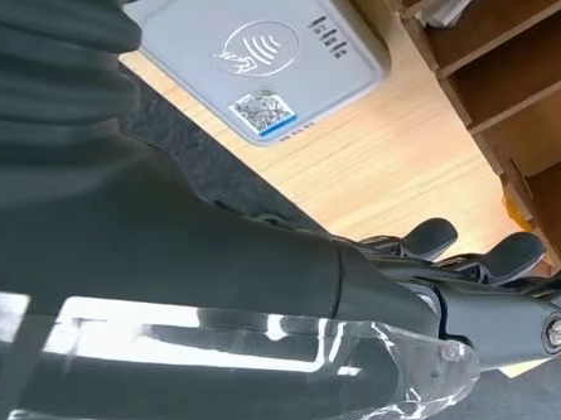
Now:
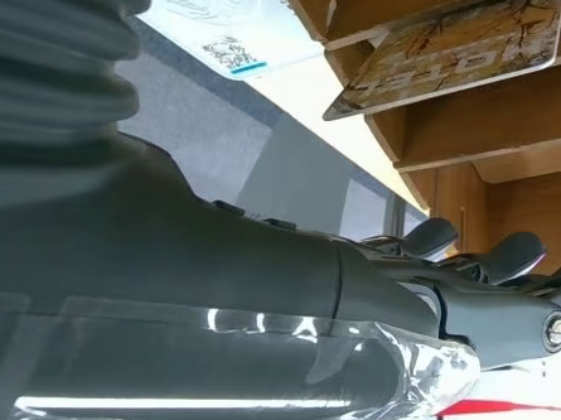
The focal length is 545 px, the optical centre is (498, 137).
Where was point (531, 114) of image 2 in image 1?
out of view
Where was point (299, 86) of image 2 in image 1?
[308, 165]
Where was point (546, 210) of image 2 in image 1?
out of view
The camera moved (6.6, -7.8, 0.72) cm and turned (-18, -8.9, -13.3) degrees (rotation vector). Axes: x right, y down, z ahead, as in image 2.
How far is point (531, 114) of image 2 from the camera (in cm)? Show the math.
Same point in image 1: out of view, so can't triangulate
Depth ~ 17.9 cm
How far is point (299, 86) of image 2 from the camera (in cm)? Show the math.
Same point in image 1: (308, 165)
Lens distortion: small
Without the rotation = (308, 165) rotated by (18, 8.9, 13.3) degrees = (411, -42)
Parallax in y = -42 - 86 = -128 px
Pixels from centre = -42 - 137 = -179 px
Depth = (focal length * move down - pixels from centre * move ahead) / parallax = (545 * (-7.8) - (-179) * 0.72) / (-128) = (-4251 - (-128.88)) / (-128) = -4122.12 / (-128) = 32.2 cm
